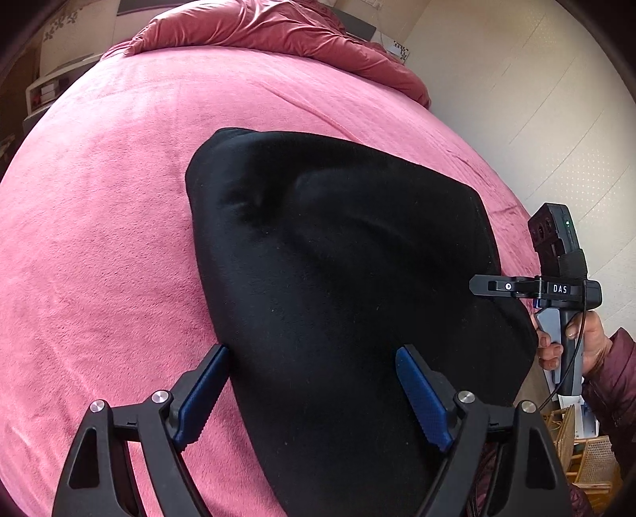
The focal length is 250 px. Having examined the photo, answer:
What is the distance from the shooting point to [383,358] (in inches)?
4.77

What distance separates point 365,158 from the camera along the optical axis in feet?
0.61

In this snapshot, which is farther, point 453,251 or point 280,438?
point 453,251

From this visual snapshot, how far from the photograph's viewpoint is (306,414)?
0.325ft

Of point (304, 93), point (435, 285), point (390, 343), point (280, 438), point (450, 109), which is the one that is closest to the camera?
point (280, 438)

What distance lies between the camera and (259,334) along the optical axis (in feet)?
0.37

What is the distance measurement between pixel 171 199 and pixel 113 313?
0.357 feet

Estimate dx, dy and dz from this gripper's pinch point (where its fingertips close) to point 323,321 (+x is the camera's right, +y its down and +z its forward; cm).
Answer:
(0.6, -1.3, -1.3)

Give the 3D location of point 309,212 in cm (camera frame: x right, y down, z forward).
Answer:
(-0.1, -4.2, 15.6)

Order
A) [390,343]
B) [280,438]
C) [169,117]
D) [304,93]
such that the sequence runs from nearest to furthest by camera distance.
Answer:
[280,438] → [390,343] → [169,117] → [304,93]

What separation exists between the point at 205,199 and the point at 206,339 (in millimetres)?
89

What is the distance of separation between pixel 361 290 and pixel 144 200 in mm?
191

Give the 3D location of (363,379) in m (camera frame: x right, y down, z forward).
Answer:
(0.026, 0.050, 0.109)

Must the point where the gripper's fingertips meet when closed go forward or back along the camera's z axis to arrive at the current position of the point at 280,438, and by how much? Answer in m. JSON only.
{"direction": "back", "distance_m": 0.033}

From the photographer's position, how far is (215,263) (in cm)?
12.7

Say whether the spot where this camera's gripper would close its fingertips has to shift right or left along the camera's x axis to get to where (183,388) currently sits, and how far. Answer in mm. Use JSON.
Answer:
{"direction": "left", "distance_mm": 47}

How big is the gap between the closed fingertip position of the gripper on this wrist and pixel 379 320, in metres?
0.04

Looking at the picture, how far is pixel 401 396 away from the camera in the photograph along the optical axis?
0.11 meters

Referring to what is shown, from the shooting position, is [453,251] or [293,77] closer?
[453,251]

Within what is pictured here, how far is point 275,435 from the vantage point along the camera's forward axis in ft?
0.33

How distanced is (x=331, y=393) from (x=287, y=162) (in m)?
0.15

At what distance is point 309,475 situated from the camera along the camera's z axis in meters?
0.09

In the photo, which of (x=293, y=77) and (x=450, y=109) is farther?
(x=450, y=109)

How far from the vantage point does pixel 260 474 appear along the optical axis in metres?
0.11

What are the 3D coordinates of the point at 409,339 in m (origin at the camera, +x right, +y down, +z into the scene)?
(0.063, 0.040, 0.144)

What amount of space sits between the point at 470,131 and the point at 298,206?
2.15 m

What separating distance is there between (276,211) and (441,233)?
0.15 m
